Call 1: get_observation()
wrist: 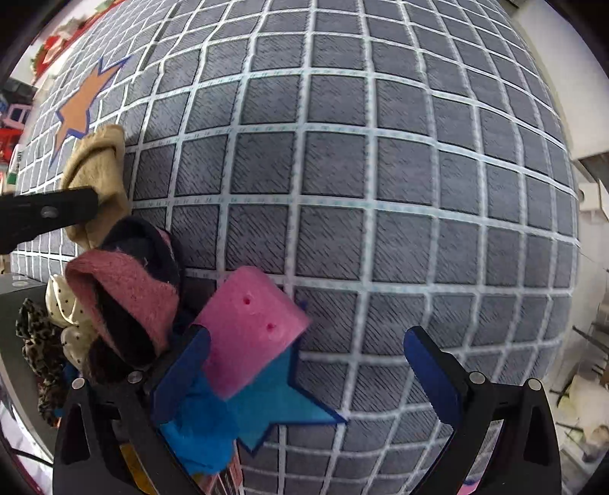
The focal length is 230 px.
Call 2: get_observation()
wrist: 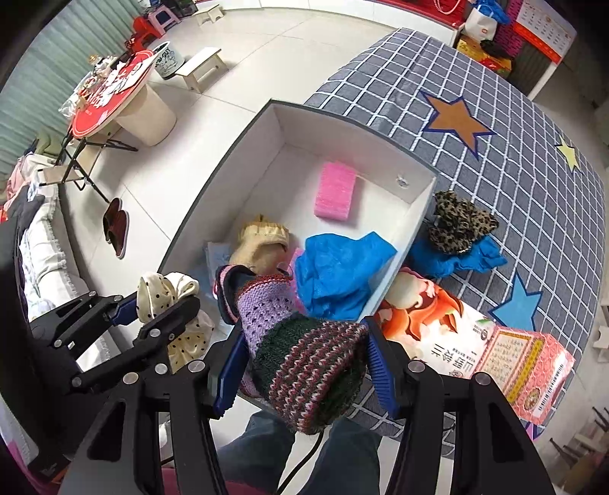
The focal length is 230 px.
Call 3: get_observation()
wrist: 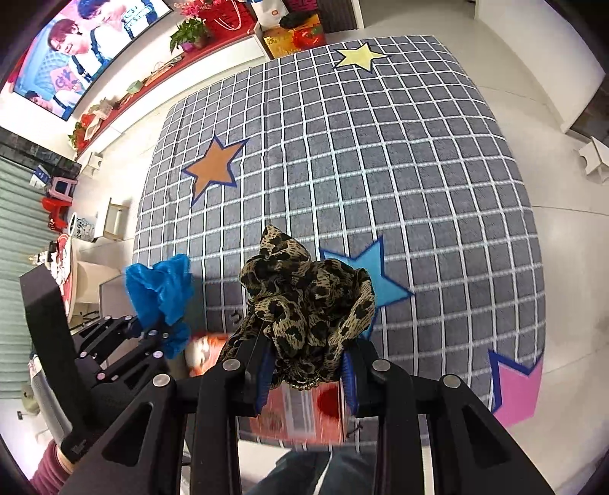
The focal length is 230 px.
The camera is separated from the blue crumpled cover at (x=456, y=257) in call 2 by 25 cm.
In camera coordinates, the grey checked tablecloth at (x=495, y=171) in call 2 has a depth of 27 cm.
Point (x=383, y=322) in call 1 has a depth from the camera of 12 cm.
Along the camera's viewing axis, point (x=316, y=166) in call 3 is 33 cm out.
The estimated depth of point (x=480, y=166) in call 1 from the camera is 11 cm.
